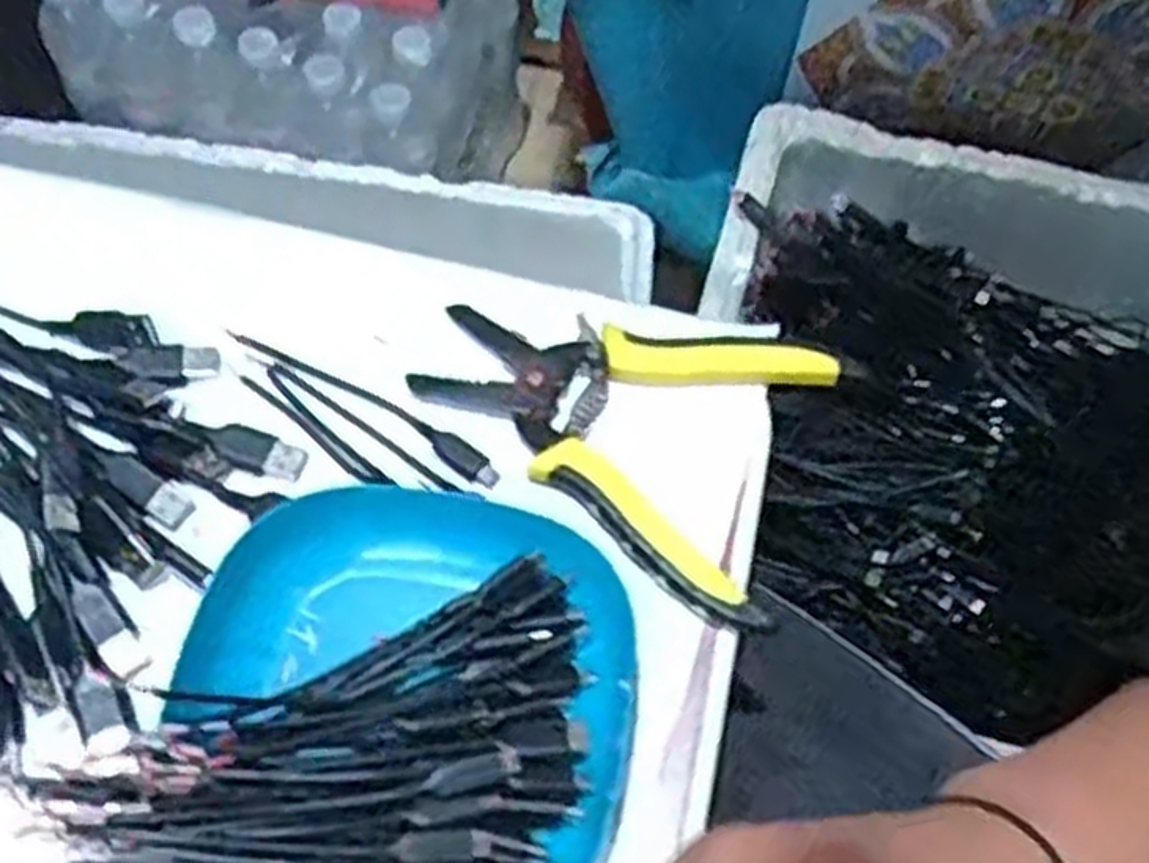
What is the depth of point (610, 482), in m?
0.428
